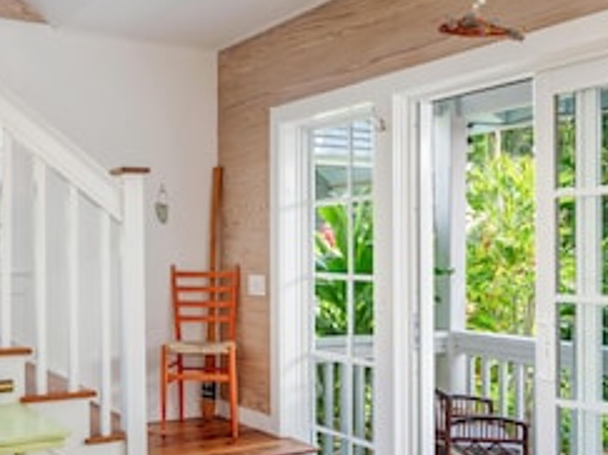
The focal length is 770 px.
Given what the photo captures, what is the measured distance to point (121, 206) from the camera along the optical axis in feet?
10.2

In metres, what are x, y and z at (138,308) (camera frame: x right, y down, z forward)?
(-0.68, 0.33, 3.06)

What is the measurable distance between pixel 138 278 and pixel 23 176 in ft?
4.37

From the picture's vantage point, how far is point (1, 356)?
9.30ft

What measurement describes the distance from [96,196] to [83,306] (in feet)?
4.02

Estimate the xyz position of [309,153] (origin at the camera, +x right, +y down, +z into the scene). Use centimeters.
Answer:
(0, -38, 411)

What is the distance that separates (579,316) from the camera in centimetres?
292

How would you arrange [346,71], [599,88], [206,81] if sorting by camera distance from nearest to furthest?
[599,88], [346,71], [206,81]

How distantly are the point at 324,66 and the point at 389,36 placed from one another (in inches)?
16.4

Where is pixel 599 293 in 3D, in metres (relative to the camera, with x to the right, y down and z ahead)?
(0.98, 0.23, 2.86)

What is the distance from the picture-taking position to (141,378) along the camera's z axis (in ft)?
9.91

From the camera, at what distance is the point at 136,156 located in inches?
168

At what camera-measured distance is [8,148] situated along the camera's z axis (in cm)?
290

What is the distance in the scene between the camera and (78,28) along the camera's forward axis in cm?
407

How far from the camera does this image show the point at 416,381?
348 cm

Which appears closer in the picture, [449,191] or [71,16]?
[71,16]

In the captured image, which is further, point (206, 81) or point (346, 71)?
point (206, 81)

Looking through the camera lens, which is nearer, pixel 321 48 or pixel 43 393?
pixel 43 393

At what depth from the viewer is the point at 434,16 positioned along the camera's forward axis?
130 inches

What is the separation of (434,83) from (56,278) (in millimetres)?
2148

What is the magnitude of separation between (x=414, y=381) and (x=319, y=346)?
0.75 m

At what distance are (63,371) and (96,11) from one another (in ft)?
6.27

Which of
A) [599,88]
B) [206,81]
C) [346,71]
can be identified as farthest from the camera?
[206,81]
